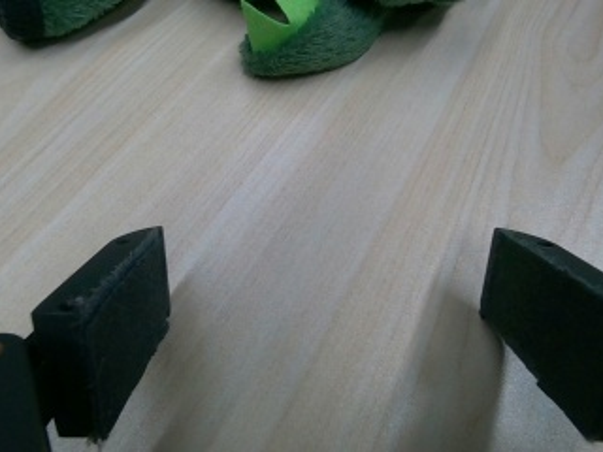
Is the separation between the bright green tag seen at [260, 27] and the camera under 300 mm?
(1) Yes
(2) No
1

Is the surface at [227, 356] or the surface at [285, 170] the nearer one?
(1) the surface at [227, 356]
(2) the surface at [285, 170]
1

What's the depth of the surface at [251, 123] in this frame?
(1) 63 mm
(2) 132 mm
2

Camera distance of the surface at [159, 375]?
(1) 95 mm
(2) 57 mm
1

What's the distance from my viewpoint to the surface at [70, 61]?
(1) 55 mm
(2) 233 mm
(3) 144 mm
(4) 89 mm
3

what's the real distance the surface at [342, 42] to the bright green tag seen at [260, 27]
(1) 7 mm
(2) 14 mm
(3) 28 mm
3

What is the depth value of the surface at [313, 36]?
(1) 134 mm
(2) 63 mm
1

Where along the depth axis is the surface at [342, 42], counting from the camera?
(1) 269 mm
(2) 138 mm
2

